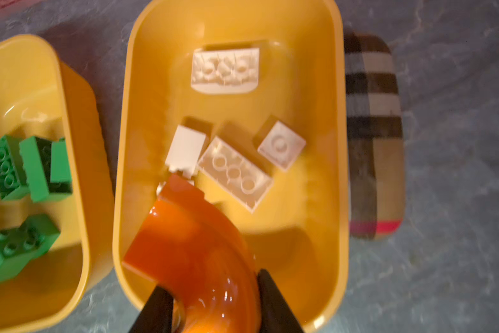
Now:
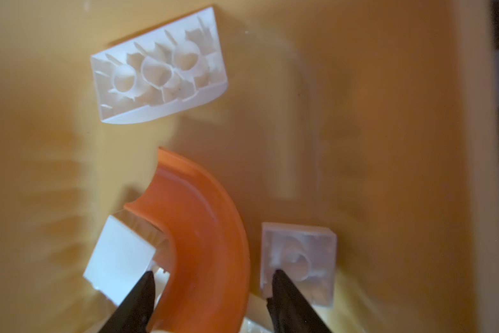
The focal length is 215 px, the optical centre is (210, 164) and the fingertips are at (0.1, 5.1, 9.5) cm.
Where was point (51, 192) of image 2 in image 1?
[156, 110]
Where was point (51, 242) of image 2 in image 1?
[153, 133]
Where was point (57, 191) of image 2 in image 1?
[158, 109]
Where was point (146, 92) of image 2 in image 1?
[216, 78]
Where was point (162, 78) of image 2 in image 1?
[225, 74]
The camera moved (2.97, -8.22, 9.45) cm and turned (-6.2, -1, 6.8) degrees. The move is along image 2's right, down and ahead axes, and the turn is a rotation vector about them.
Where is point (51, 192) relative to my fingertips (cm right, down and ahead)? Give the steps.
Match in image 1: (156, 110)
Lens distortion: small
Without the rotation = (156, 110) rotated by (6.2, 1, -6.8) degrees = (151, 92)
Shift in x = 151 − 51 = 100 px
Pixels from centre = 151 − 210 = -59 px
Depth = (focal length × move right − pixels from centre × move ahead) / shift = (215 × 2.97 − (-59) × 9.45) / 100 = (638.55 − (-557.55)) / 100 = 1196.1 / 100 = 12.0 cm
Right of the camera = (x − centre x) × depth / focal length = (51 − 210) × 12.0 / 215 = -8.9 cm
Down from the camera = (y − centre y) × depth / focal length = (192 − 164) × 12.0 / 215 = 1.6 cm
Offset = (right, down, depth) − fingertips = (-8.9, 1.6, 12.0) − (0.1, 5.1, 9.5) = (-9.0, -3.5, 2.5) cm
Would the fingertips close on that exact spot? no
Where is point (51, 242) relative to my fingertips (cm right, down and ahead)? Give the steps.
Match in image 1: (153, 133)
Lens distortion: small
Without the rotation = (153, 133) rotated by (6.2, 1, -6.8) degrees = (151, 116)
Shift in y = 116 − 242 = -126 px
Pixels from centre = 116 − 164 = -48 px
Depth = (focal length × move down − pixels from centre × move ahead) / shift = (215 × (-8.22) − (-48) × 9.45) / (-126) = (-1767.3 − (-453.6)) / (-126) = -1313.7 / (-126) = 10.4 cm
Right of the camera ≈ -7.7 cm
Down from the camera ≈ 3.6 cm
Offset = (right, down, depth) − fingertips = (-7.7, 3.6, 10.4) − (0.1, 5.1, 9.5) = (-7.8, -1.5, 0.9) cm
Would the fingertips close on that exact spot? no
